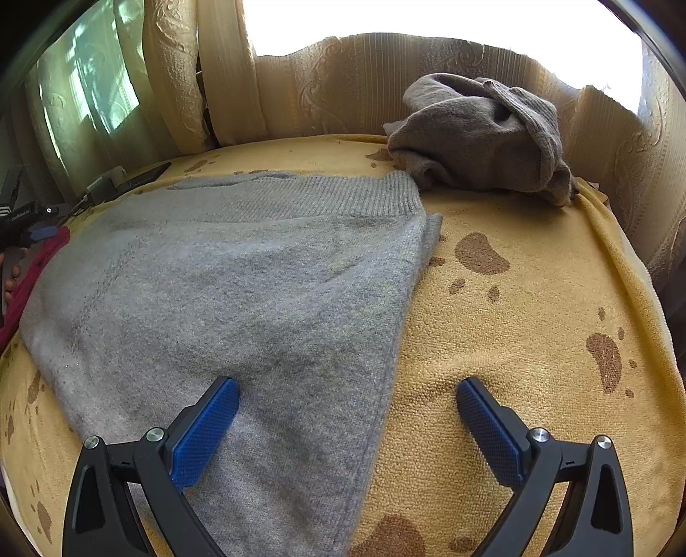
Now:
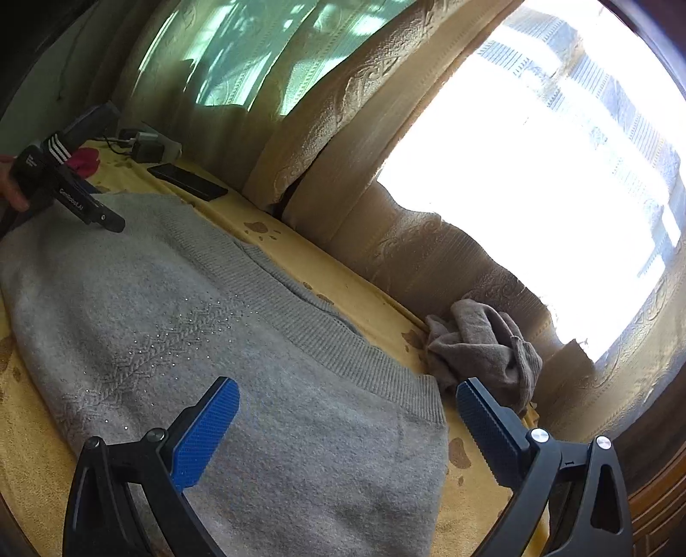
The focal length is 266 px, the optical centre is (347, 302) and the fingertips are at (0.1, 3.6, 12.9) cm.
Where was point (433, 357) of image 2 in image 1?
[397, 153]
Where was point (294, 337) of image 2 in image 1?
[209, 216]
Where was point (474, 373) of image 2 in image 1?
[446, 139]
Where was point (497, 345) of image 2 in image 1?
[463, 97]
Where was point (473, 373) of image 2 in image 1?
[444, 139]
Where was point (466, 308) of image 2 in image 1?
[411, 87]
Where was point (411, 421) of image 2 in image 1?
[362, 225]
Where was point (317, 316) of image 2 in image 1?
[240, 187]
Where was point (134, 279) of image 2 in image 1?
[89, 268]
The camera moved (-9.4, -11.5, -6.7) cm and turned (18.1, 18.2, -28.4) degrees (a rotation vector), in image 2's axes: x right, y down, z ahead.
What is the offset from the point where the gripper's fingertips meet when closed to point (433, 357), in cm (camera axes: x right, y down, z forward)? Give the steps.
In image 1: (397, 153)
Lens distortion: too large to triangulate
Depth by eye ≈ 32.1 cm
Right of the camera ≈ 11.0 cm
Down from the camera ≈ 7.1 cm
Offset = (right, down, depth) − fingertips = (11.0, 7.1, 32.1) − (0.1, 3.6, 12.9) = (10.9, 3.5, 19.2) cm
Between the fingers? no
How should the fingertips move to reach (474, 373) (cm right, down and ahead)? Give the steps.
In image 1: (446, 139)
Lens distortion: too large to triangulate
Depth by eye ≈ 29.0 cm
Right of the camera ≈ 15.6 cm
Down from the camera ≈ 8.7 cm
Offset = (right, down, depth) − fingertips = (15.6, 8.7, 29.0) − (0.1, 3.6, 12.9) = (15.5, 5.1, 16.1) cm
Between the fingers? no
